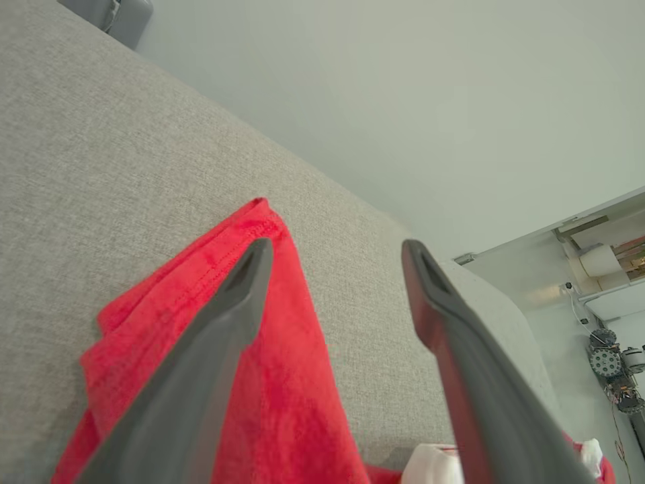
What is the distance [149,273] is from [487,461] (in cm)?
14.3

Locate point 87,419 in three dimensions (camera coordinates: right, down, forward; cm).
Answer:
(-8.0, 6.1, 11.2)

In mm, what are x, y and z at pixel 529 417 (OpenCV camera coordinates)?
(37, 31, 57)

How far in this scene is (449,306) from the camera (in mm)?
79

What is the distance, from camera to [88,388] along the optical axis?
0.378 feet

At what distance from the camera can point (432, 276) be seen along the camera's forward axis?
3.48 inches

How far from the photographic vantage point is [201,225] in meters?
0.179

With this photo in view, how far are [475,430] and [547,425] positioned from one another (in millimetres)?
12

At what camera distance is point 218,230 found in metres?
0.182

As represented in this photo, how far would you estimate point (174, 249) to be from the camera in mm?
162

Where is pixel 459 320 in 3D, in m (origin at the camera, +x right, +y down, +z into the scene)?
(0.032, 0.018, 0.076)

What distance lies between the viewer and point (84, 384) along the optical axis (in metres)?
0.116

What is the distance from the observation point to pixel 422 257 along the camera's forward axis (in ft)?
0.309

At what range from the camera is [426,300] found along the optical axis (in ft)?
0.272
